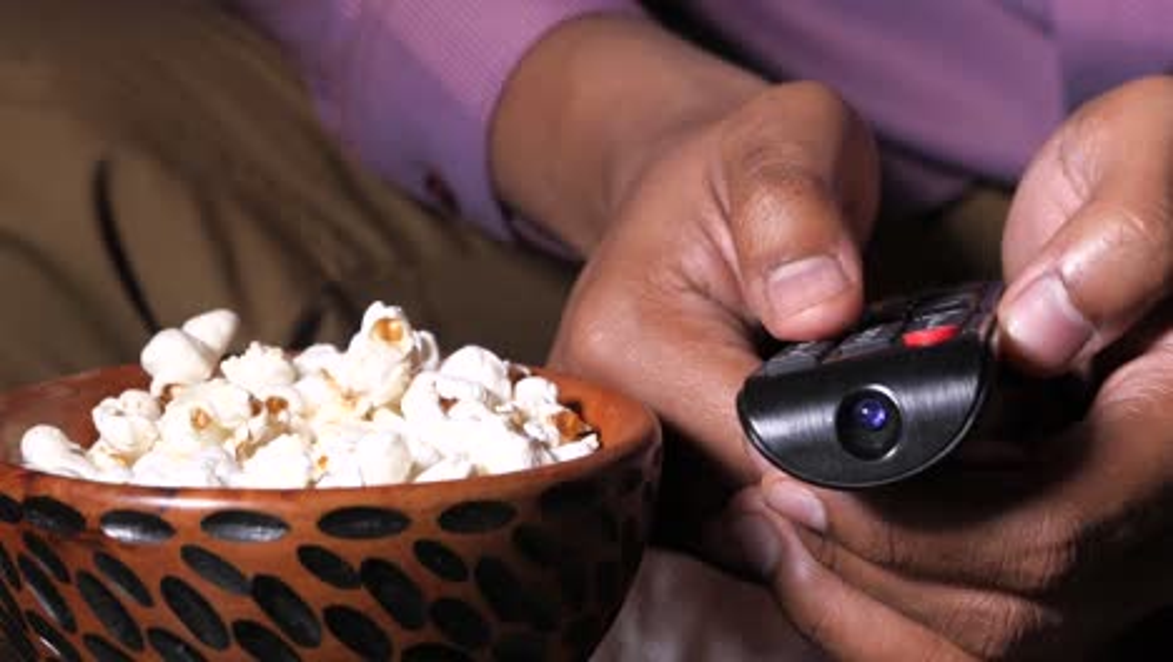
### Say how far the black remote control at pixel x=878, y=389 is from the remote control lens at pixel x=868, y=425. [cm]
0.7 cm

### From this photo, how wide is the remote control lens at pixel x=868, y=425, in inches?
Around 0.5 in across.

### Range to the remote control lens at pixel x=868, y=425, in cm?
50.7 cm from the camera.

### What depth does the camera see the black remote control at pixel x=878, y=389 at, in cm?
It's roughly 50.6 cm from the lens.

